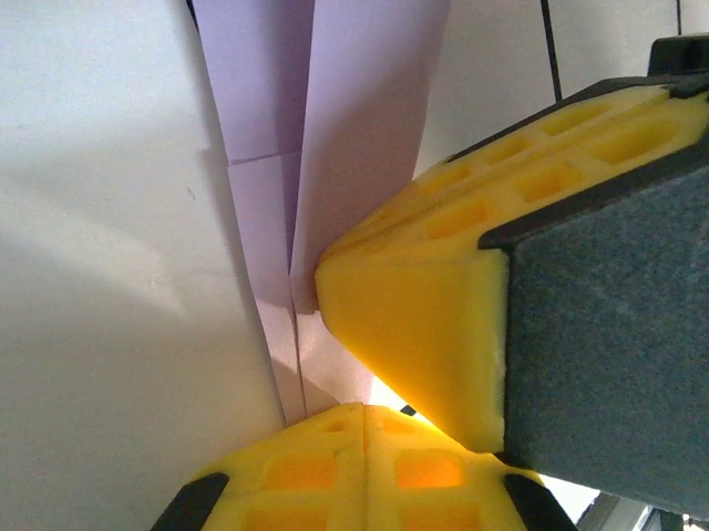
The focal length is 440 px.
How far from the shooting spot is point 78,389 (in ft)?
0.21

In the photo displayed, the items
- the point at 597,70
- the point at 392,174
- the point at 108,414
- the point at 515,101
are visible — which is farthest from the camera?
the point at 597,70

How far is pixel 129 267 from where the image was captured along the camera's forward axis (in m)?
0.07

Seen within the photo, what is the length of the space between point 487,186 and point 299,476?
0.185ft

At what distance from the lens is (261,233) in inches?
3.02

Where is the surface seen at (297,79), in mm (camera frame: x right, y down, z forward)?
(-10, -33, 77)

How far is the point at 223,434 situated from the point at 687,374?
0.231ft

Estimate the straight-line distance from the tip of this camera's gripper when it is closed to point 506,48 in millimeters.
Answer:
102

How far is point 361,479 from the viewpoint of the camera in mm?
63

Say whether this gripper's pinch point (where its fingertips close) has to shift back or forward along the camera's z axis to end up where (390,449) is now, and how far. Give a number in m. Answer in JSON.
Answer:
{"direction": "back", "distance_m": 0.022}

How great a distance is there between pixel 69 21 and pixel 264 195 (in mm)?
35

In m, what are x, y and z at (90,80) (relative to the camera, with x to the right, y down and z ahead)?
(-0.037, -0.026, 0.060)

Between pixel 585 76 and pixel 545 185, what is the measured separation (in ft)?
0.34

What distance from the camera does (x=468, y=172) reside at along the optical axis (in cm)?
8.2

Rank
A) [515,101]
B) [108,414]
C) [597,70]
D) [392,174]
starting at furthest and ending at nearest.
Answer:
1. [597,70]
2. [515,101]
3. [392,174]
4. [108,414]

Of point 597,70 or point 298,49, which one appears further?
point 597,70

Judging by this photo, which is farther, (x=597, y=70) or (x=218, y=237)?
(x=597, y=70)

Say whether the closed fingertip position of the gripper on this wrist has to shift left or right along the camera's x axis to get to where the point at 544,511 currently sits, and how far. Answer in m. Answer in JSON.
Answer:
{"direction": "right", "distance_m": 0.023}

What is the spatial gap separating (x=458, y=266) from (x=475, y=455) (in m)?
0.03

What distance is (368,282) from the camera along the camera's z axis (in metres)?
0.07

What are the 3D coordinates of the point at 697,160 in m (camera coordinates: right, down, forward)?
(0.036, -0.011, 0.045)

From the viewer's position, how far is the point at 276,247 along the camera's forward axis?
7.8cm

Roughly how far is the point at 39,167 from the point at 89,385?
32mm

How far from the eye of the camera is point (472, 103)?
10.8 cm

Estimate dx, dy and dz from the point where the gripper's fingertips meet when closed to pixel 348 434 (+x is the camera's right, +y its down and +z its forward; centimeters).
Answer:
(-0.2, -0.5, -1.7)

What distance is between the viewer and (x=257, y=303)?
0.258 ft

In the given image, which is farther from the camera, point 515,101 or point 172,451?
point 515,101
